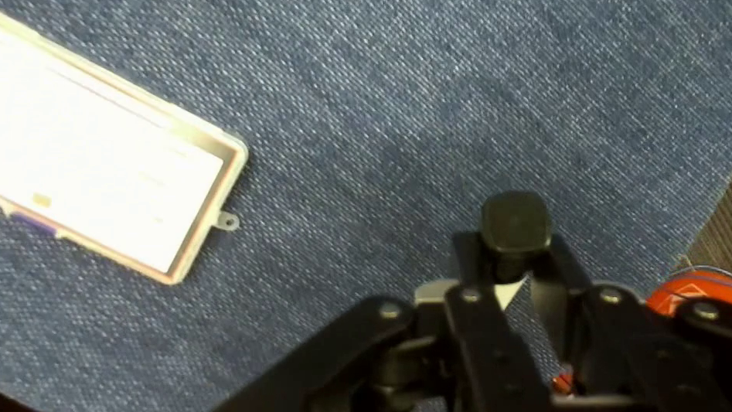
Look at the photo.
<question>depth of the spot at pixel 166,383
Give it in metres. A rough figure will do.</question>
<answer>0.38</answer>
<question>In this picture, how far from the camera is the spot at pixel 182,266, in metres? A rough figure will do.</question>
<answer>0.33</answer>
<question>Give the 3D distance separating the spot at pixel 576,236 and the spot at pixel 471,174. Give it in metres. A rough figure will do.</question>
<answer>0.08</answer>
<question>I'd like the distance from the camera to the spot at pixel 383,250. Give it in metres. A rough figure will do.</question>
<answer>0.35</answer>
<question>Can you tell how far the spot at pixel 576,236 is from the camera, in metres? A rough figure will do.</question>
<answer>0.35</answer>
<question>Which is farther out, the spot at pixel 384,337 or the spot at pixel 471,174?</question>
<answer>spot at pixel 471,174</answer>
